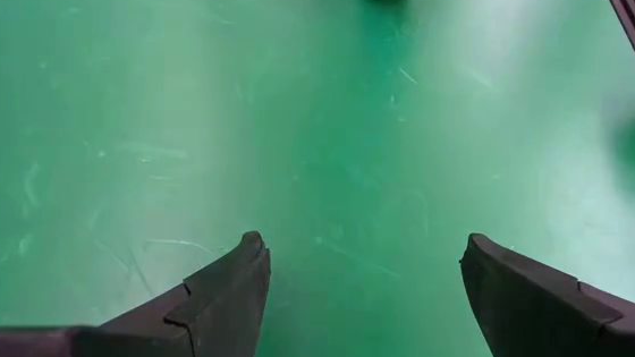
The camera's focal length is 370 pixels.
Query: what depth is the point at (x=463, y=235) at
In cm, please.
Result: Roughly 15.5 cm
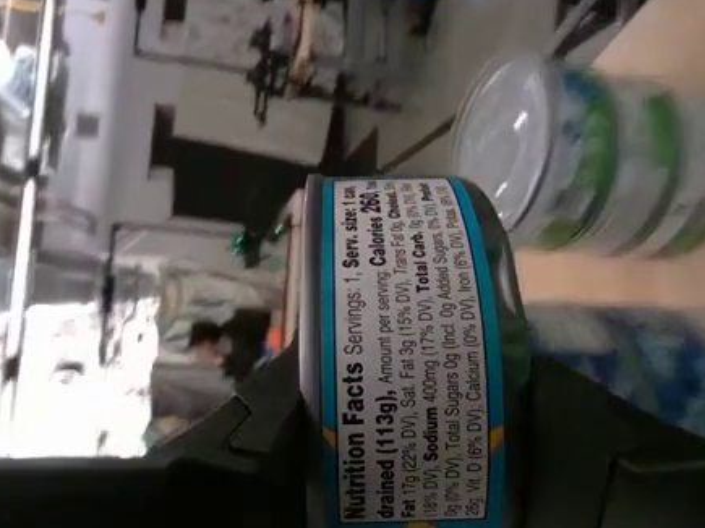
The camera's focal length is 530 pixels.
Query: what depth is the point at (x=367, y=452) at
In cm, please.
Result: Roughly 7.8 cm
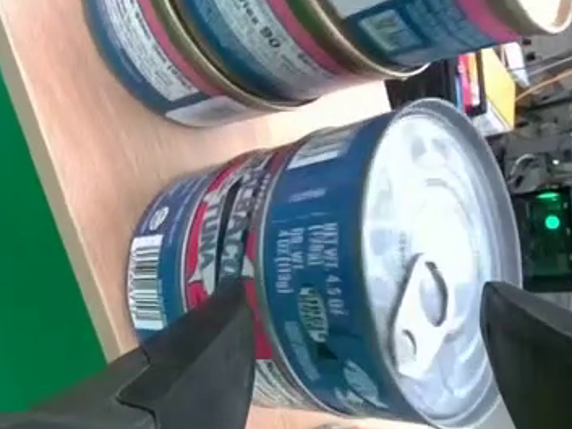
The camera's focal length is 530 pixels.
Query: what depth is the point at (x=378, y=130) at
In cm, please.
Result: Roughly 11.6 cm
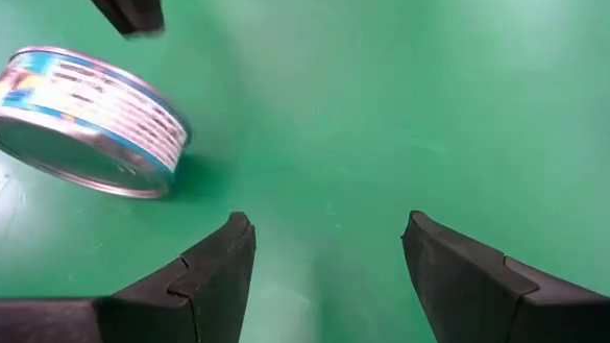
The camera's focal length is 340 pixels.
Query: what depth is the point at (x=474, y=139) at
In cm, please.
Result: Roughly 16.6 cm
